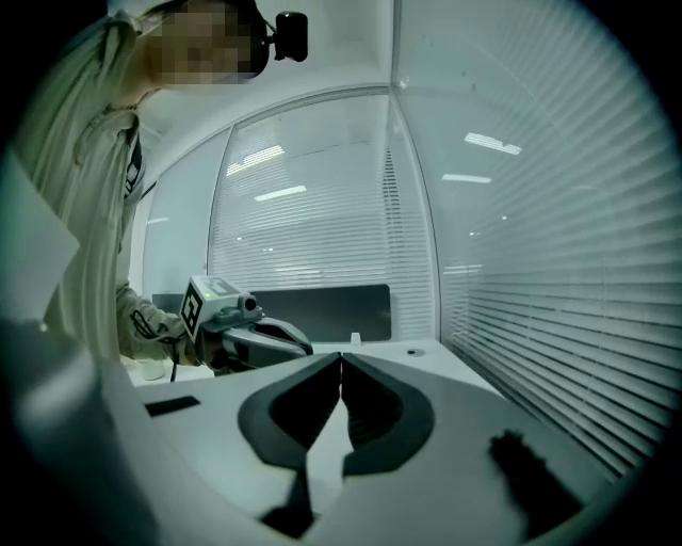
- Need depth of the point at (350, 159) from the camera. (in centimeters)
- I'd say 71.0 centimeters.
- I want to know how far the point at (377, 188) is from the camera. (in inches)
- It's roughly 26.8 inches from the lens.
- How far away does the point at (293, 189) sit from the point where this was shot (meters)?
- Estimated at 0.743 meters.
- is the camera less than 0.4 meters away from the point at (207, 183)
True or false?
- false
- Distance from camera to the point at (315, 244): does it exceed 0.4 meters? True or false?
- true
